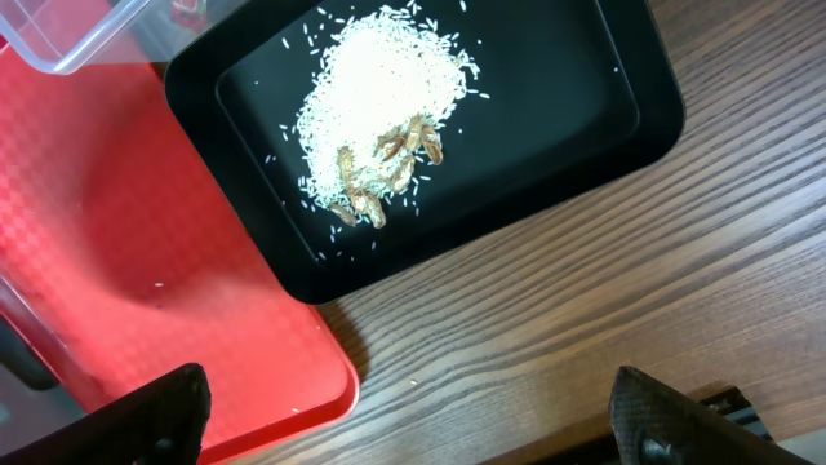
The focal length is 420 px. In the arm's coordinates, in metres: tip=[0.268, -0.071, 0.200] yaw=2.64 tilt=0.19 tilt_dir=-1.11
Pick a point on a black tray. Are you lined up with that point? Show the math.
Black tray: at (577, 122)
Going straight down, the gripper lands at: (458, 188)
Gap right in the image ≈ 0.073 m
Gap up in the image ≈ 0.047 m
Image right, in the arm's axes = (cos(yaw), sin(yaw)) = (cos(2.64), sin(2.64)) = (-0.877, 0.481)
Image up, in the arm's axes = (-sin(yaw), cos(yaw)) = (-0.481, -0.877)
Move = gap right × image right + gap up × image up = 0.073 × (-0.877, 0.481) + 0.047 × (-0.481, -0.877) = (-0.087, -0.006) m
New position = tip + move = (0.268, -0.071) + (-0.087, -0.006) = (0.181, -0.077) m
Length of the move = √((-0.087)² + (-0.006)²) = 0.087 m
Lined up (within 0.02 m)? 0.087 ≥ 0.02, so no
